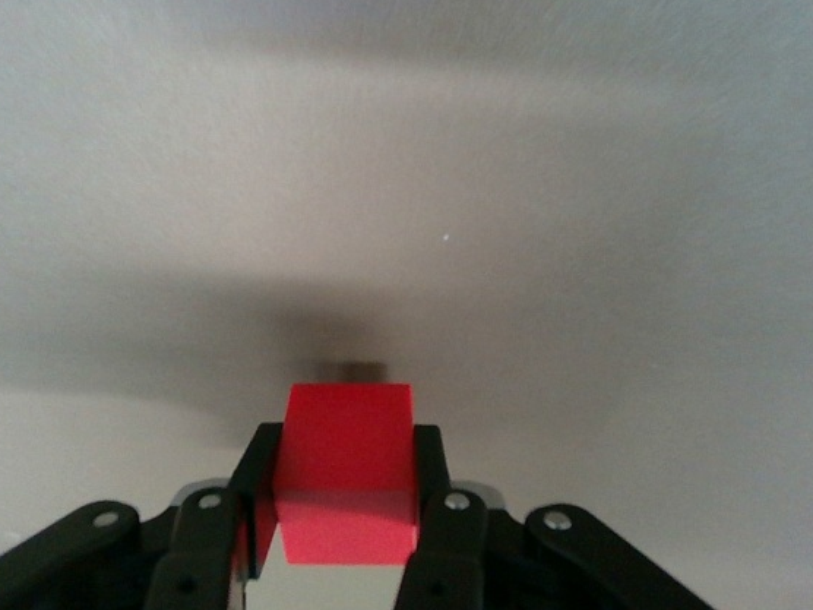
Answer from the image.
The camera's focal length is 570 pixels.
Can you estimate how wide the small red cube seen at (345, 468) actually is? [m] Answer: Around 0.033 metres
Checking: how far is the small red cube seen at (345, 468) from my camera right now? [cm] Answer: Around 13.1 centimetres
